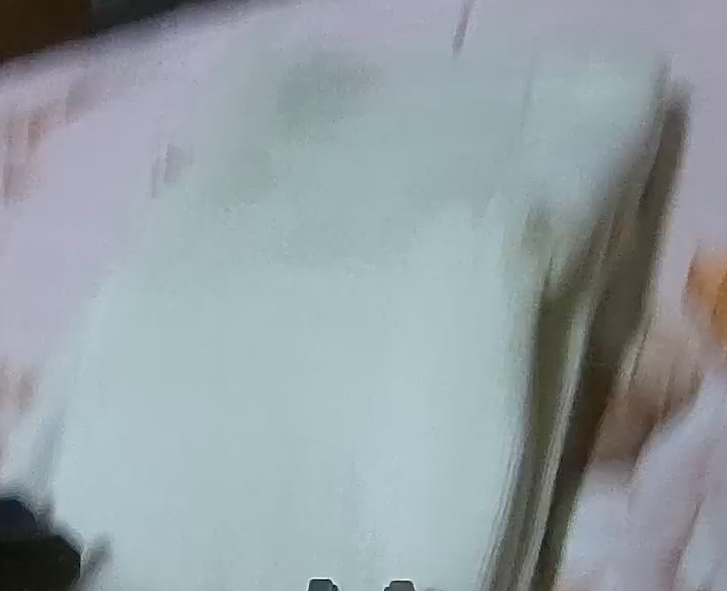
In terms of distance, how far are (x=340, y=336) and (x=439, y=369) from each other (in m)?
0.04

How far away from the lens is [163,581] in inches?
7.01

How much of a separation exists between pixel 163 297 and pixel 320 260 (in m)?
0.05

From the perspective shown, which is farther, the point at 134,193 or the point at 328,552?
the point at 134,193

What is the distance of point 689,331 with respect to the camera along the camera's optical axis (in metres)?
0.21

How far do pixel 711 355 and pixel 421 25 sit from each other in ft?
0.99

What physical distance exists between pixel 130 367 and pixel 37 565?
0.217ft

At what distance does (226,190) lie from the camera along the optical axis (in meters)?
0.28

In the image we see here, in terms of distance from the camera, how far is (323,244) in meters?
0.23

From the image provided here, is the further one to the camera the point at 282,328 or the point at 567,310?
the point at 282,328

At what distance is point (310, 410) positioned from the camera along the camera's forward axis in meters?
0.19

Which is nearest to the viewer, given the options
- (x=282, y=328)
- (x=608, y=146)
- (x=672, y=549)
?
(x=672, y=549)

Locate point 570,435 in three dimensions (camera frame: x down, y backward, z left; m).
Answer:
(0.037, -0.199, -0.056)

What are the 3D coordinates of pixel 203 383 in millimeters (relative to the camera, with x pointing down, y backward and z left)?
(24, -210, 45)

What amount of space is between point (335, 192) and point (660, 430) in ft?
0.40

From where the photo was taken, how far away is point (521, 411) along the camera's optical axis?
0.16m

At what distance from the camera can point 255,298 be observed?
0.729 feet

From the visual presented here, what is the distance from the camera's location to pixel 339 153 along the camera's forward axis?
275 mm

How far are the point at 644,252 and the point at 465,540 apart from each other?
13.5 centimetres

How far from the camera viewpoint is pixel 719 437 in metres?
0.18

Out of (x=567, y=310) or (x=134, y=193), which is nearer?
(x=567, y=310)

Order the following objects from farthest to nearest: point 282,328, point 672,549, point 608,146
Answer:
point 608,146, point 282,328, point 672,549

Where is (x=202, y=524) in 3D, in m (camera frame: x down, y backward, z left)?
(0.057, -0.184, 0.041)
